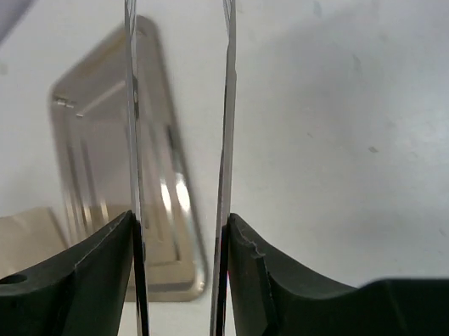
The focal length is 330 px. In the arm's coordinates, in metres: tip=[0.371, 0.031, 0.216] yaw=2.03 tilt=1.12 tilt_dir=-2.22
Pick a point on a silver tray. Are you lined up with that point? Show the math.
Silver tray: at (88, 96)
Spot straight below the gripper: (331, 211)
Gap right in the image ≈ -0.363 m
Gap up in the image ≈ 0.168 m
Image right, in the arm's axes = (cos(yaw), sin(yaw)) = (cos(2.03), sin(2.03)) = (-0.443, 0.896)
Image up, in the arm's axes = (-sin(yaw), cos(yaw)) = (-0.896, -0.443)
Move = gap right × image right + gap up × image up = -0.363 × (-0.443, 0.896) + 0.168 × (-0.896, -0.443) = (0.010, -0.400) m
New position = tip + move = (0.371, 0.031) + (0.010, -0.400) = (0.381, -0.369) m
Distance to move = √(0.010² + (-0.400)²) = 0.400 m
Lined up (within 0.02 m)? 0.400 ≥ 0.02, so no
